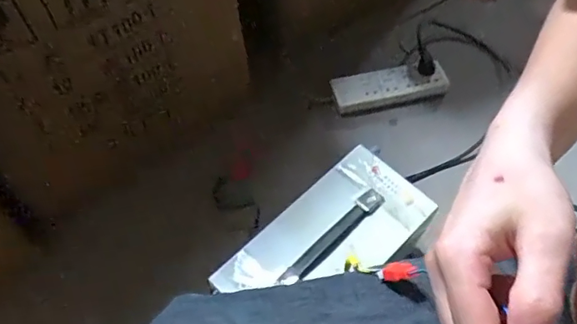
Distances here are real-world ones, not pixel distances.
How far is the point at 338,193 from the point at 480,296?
51.5 cm

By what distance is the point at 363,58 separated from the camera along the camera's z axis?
1.202m

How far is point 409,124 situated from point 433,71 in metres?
0.130

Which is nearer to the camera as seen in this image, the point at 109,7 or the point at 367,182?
the point at 109,7

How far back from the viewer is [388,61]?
4.169ft

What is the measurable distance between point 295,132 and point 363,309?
61.6 cm

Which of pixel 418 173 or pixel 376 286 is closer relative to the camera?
pixel 376 286

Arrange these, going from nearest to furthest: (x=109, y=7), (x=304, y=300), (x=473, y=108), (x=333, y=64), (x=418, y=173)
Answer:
(x=304, y=300) < (x=109, y=7) < (x=418, y=173) < (x=473, y=108) < (x=333, y=64)

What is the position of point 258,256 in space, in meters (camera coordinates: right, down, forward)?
(-0.040, 0.124, 0.679)

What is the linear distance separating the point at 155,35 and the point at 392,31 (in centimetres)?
65.7

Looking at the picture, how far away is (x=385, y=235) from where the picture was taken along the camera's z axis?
2.285ft

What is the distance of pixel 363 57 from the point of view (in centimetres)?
120.1

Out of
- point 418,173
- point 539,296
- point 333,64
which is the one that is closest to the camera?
point 539,296

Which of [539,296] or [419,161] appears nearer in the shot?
[539,296]

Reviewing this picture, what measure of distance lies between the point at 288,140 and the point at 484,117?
389 mm

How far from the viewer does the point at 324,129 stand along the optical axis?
3.260 feet

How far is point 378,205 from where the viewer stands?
2.355 ft

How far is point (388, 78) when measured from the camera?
1.024 metres

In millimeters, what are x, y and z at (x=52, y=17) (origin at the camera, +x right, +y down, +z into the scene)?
(-280, -171, 623)

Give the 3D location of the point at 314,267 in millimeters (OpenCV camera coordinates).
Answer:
(34, 136, 667)

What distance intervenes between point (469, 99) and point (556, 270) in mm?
895

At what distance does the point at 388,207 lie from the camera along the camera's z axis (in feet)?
2.364

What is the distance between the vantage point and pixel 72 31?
2.141 ft
